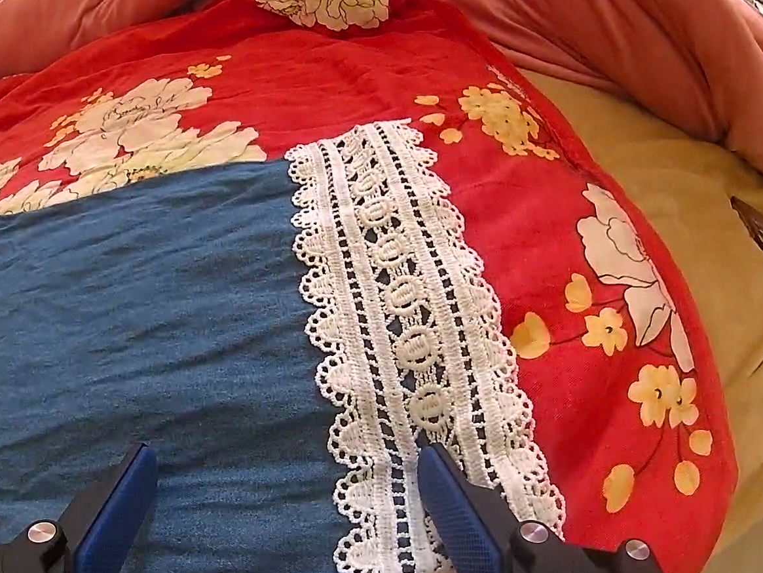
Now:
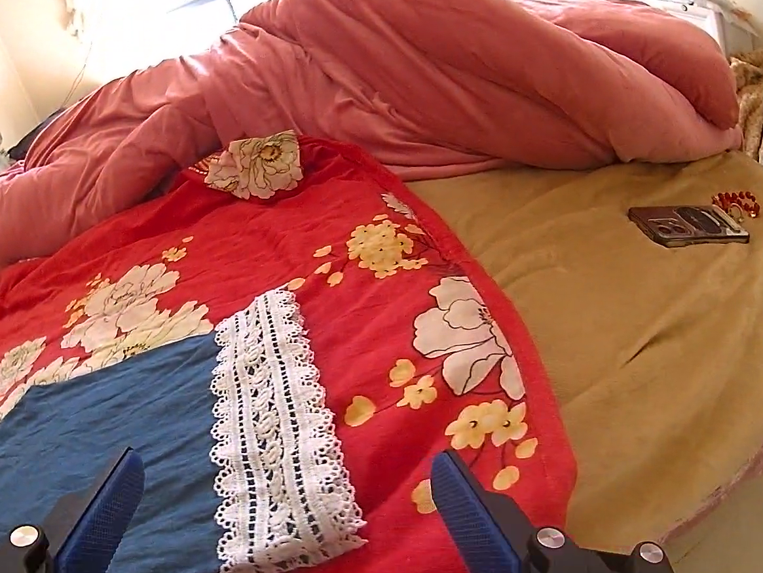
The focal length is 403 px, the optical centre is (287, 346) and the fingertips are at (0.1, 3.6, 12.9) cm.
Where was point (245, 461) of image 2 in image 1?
[381, 404]
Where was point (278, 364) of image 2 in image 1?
[422, 235]
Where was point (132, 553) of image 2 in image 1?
[162, 540]
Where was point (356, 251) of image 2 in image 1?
[475, 112]
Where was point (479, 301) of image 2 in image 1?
[632, 228]
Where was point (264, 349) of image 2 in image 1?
[396, 206]
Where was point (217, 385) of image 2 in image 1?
[305, 245]
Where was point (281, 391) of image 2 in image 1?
[440, 289]
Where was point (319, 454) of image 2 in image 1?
[515, 430]
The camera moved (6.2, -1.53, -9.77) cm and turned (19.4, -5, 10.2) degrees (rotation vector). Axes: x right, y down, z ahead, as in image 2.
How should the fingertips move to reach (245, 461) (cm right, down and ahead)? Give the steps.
In image 1: (381, 404)
Lens distortion: small
Without the rotation = (381, 404) rotated by (-19.4, 5, -10.2) degrees = (455, 535)
Shift in x = 455 - 245 = 210 px
Pixels from centre = 455 - 287 = 168 px
Depth = (focal length · move right - pixels from centre · move ahead) / shift = (403 · 6.2 - 168 · (-9.77)) / 210 = (2498.6 - (-1641.36)) / 210 = 4139.96 / 210 = 19.7 cm
Right of the camera ≈ -2.1 cm
Down from the camera ≈ 5.8 cm
From the fingertips = (right, down, depth) - fingertips = (-2.1, 5.8, 19.7) - (0.1, 3.6, 12.9) = (-2.2, 2.2, 6.8) cm
Between the fingers? no
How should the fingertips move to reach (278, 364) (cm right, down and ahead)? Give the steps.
In image 1: (422, 235)
Lens distortion: small
Without the rotation = (422, 235) rotated by (-19.4, 5, -10.2) degrees = (446, 347)
Shift in x = 446 - 278 = 168 px
Pixels from centre = 446 - 287 = 159 px
Depth = (focal length · move right - pixels from centre · move ahead) / shift = (403 · 6.2 - 159 · (-9.77)) / 168 = (2498.6 - (-1553.43)) / 168 = 4052.03 / 168 = 24.1 cm
Right of the camera = (x - centre x) · depth / focal length = (278 - 287) · 24.1 / 403 = -0.5 cm
Down from the camera = (y - centre y) · depth / focal length = (364 - 346) · 24.1 / 403 = 1.1 cm
From the fingertips = (right, down, depth) - fingertips = (-0.5, 1.1, 24.1) - (0.1, 3.6, 12.9) = (-0.6, -2.5, 11.2) cm
Between the fingers? no
